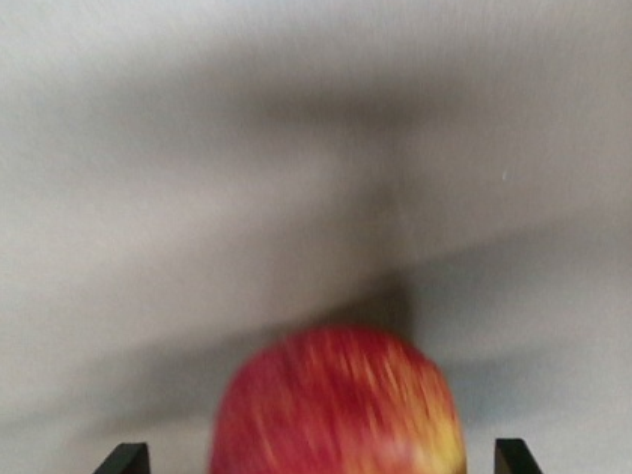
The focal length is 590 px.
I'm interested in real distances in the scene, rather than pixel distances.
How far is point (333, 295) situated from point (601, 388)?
103 mm

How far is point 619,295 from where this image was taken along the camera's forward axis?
182 mm

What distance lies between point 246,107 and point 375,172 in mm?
39

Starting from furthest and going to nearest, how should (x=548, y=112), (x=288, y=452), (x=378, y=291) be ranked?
(x=378, y=291) → (x=548, y=112) → (x=288, y=452)

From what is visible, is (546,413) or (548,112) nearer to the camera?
(548,112)

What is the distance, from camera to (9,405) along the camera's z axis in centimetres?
18.9

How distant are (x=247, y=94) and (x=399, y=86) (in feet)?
0.13

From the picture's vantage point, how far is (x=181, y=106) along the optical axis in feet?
0.50

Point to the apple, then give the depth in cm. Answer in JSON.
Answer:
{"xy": [336, 461], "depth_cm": 13.0}

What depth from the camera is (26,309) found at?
17.6 centimetres

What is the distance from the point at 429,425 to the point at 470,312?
0.172 feet

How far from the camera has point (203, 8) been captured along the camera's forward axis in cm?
14.4

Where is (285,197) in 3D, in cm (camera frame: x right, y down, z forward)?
(-0.8, -1.1, 16.4)

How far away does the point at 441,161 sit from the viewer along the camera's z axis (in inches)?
6.36

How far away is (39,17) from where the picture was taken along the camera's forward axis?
14.4cm

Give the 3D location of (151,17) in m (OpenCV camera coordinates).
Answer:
(-0.040, -0.054, 0.145)

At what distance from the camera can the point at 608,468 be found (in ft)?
0.70
